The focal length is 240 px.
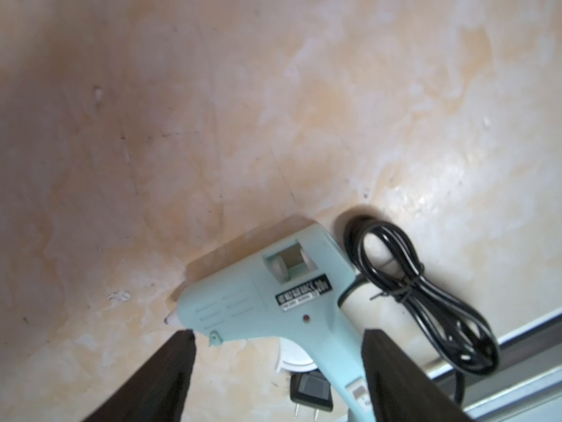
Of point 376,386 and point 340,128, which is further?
point 340,128

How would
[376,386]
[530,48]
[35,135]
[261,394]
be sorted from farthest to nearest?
1. [261,394]
2. [35,135]
3. [530,48]
4. [376,386]

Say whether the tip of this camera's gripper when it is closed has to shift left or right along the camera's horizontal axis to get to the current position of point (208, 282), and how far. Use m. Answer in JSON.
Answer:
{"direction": "left", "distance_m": 0.037}

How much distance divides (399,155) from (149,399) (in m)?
0.137

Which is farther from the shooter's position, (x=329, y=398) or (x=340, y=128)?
(x=329, y=398)

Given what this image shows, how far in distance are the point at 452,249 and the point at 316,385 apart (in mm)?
108

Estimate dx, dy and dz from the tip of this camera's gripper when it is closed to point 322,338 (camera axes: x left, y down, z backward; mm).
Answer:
(-22, 8, -19)

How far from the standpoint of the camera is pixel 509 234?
12.9 cm

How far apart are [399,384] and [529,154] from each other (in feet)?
0.408

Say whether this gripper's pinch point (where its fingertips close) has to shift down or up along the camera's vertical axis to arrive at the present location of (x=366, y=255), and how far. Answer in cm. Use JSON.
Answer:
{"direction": "up", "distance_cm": 2.7}

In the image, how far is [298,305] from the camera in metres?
0.114

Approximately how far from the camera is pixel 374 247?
13.6cm

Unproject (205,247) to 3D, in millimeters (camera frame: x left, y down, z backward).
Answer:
(47, 21, -145)

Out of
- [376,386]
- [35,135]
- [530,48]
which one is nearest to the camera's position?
[376,386]

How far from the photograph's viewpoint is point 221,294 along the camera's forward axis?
0.119 m

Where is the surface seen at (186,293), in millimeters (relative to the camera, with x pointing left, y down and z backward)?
(52, 42, -128)

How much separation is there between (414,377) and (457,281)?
0.304 feet

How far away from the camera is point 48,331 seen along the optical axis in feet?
0.562

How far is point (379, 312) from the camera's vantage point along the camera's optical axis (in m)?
0.145

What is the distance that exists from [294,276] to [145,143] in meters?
0.108

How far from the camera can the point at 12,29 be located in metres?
0.123

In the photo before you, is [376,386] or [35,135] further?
[35,135]

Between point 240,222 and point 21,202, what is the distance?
143 millimetres

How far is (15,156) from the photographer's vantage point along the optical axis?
0.141 m

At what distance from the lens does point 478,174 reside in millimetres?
123

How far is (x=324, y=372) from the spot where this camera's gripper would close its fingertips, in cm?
4.1

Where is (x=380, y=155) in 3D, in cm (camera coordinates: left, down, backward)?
(-5.2, -2.7, -12.4)
